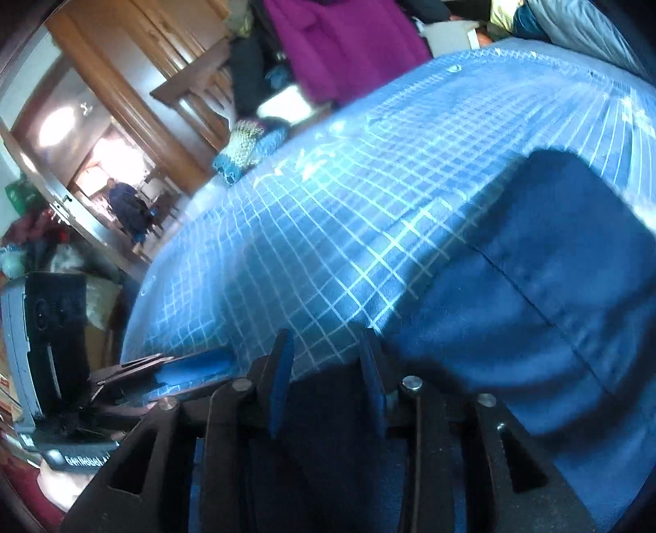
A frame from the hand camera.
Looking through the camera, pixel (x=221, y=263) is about 22 centimeters away.
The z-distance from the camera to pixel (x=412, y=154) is 17 centimeters.
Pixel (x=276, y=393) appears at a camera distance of 7 centimeters.
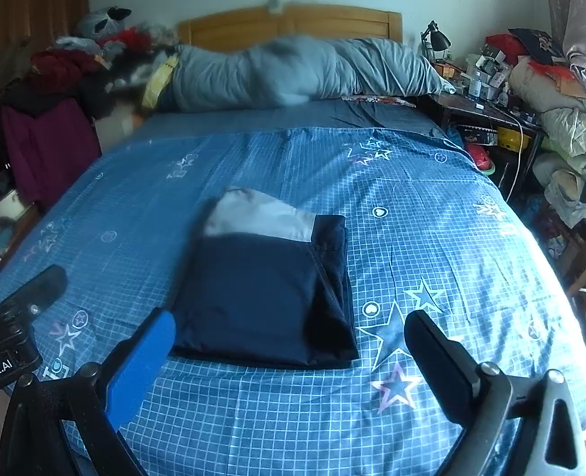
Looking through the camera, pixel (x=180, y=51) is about 127 centimeters away.
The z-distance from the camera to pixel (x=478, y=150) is 122 centimeters.
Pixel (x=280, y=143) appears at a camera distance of 87 centimeters.
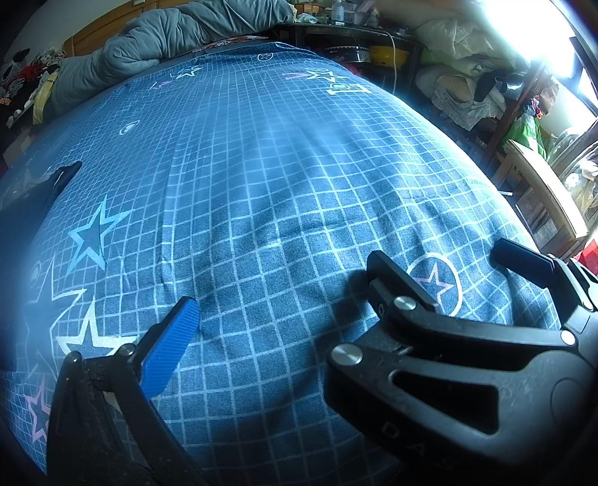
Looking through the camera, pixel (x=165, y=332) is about 8 centimeters away.
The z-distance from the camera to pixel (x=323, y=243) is 16 centimeters.
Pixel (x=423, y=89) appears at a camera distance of 99 centimeters.
